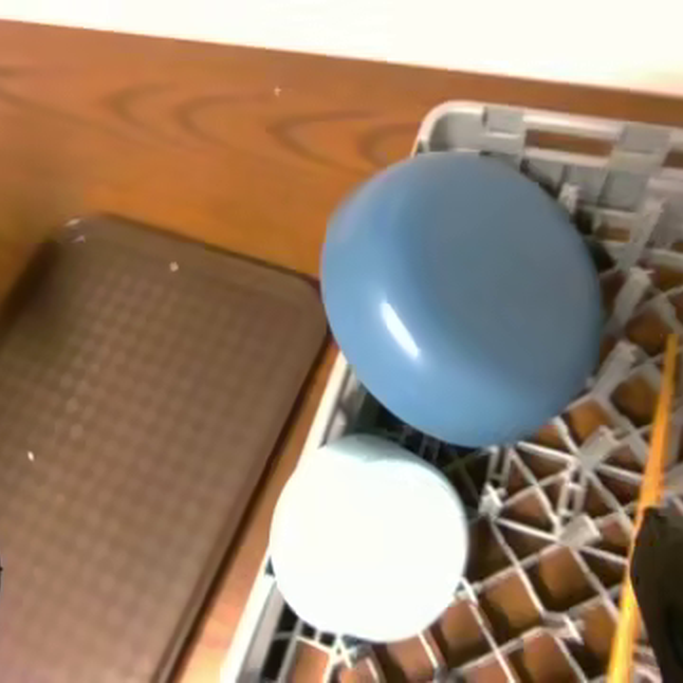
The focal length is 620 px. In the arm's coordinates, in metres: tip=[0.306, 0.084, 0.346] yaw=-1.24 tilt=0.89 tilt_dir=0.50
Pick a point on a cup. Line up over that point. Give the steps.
Cup: pixel (369, 537)
Spot straight below the gripper: (421, 611)
Offset right in the picture ≈ -0.024 m
Offset up in the picture ≈ 0.036 m
Picture right, in the arm's axes = (cos(yaw), sin(yaw)) = (cos(-1.24), sin(-1.24)) = (0.325, -0.946)
Picture up, in the arm's axes = (-sin(yaw), cos(yaw)) = (0.946, 0.325)
Move = offset right × picture right + offset up × picture up = -0.024 × (0.325, -0.946) + 0.036 × (0.946, 0.325) = (0.026, 0.034) m
Target = tip + move = (0.306, 0.084) + (0.026, 0.034) = (0.332, 0.118) m
Distance to move = √(0.026² + 0.034²) = 0.043 m
Already lined up (within 0.02 m)? 0.043 ≥ 0.02, so no
